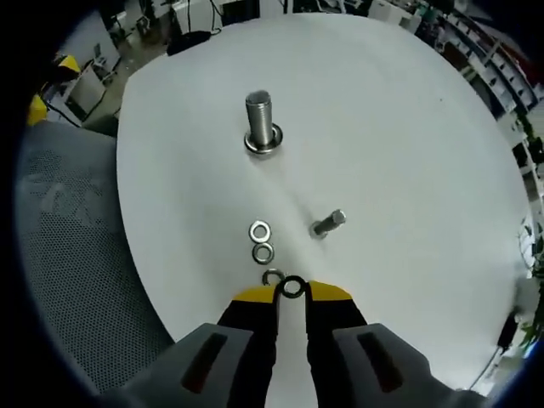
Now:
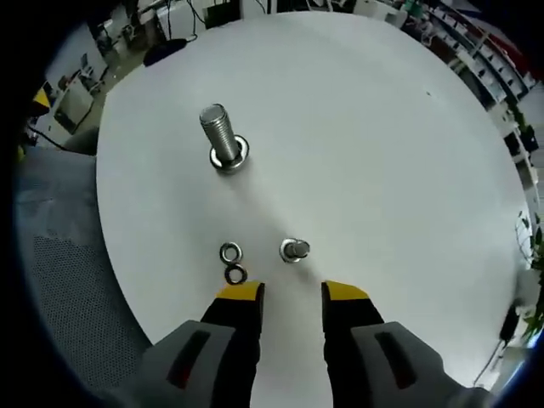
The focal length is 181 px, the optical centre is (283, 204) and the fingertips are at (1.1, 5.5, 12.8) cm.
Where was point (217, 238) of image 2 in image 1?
[246, 217]
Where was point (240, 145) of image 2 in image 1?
[274, 133]
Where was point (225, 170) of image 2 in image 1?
[258, 154]
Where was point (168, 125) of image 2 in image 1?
[198, 111]
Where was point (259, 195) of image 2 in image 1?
[289, 180]
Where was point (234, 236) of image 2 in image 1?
[263, 216]
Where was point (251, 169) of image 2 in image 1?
[282, 156]
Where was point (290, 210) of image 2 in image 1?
[317, 194]
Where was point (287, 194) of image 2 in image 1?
[315, 180]
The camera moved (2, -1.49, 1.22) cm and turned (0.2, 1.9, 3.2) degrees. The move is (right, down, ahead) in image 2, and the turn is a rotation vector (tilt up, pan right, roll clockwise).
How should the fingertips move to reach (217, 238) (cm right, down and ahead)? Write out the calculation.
Match in image 1: (246, 217)
Lens distortion: too large to triangulate
Estimated depth: about 14.7 cm
Right of the camera: about -5.8 cm
Down from the camera: about 2.9 cm
Offset = (right, down, depth) - fingertips = (-5.8, 2.9, 14.7) - (1.1, 5.5, 12.8) = (-6.9, -2.6, 1.9) cm
Is that point where the fingertips would close? no
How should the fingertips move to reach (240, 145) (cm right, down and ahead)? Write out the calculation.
Match in image 1: (274, 133)
Lens distortion: small
Without the rotation = (274, 133) rotated by (-0.2, -1.9, -3.2) degrees = (264, 134)
Disparity in x = 264 - 240 = 24 px
Pixels from centre = 264 - 283 = -19 px
Depth = (focal length * move right - pixels from centre * move ahead) / disparity = (181 * 2 - (-19) * 1.22) / 24 = (362 - (-23.18)) / 24 = 385.18 / 24 = 16.0 cm
Right of the camera: about -4.0 cm
Down from the camera: about -5.5 cm
Offset = (right, down, depth) - fingertips = (-4.0, -5.5, 16.0) - (1.1, 5.5, 12.8) = (-5.1, -11.0, 3.2) cm
Is that point where the fingertips would close? no
